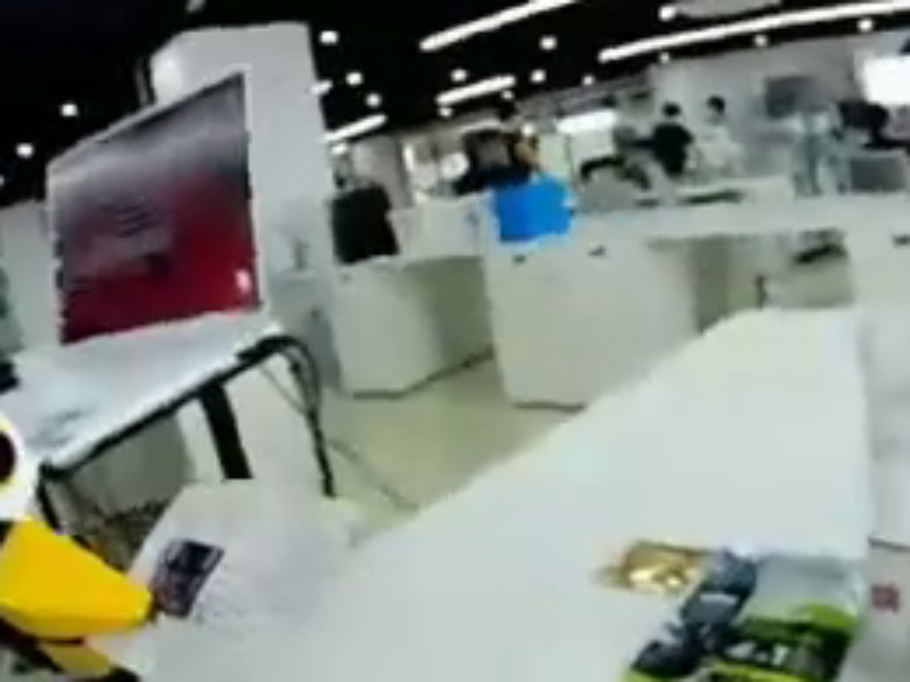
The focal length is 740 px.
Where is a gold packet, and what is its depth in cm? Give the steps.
Location: (652, 564)
Edge pixels: (615, 562), (698, 574)
Size in the image = √((698 − 615)² + (574 − 562)²) = 84 px
Actual size ≈ 6.1 cm
Distance = focal length × actual size ÷ size in the image = 740 × 6.1 ÷ 84 = 53.7 cm
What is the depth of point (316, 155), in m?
4.56
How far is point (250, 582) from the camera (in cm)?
16.2
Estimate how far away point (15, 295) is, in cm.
467.9
